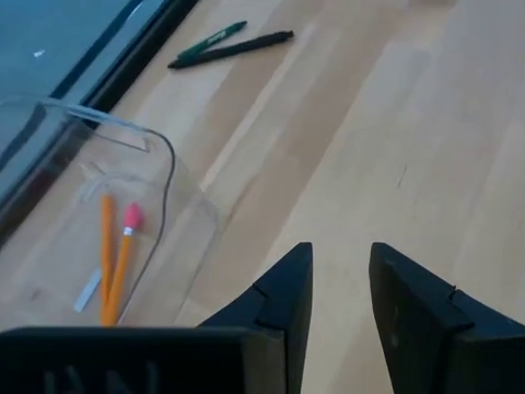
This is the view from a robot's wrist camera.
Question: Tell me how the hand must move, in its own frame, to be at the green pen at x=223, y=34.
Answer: Left by 11.2 cm, up by 9.7 cm and forward by 35.0 cm

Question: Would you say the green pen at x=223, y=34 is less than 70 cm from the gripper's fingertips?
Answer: Yes

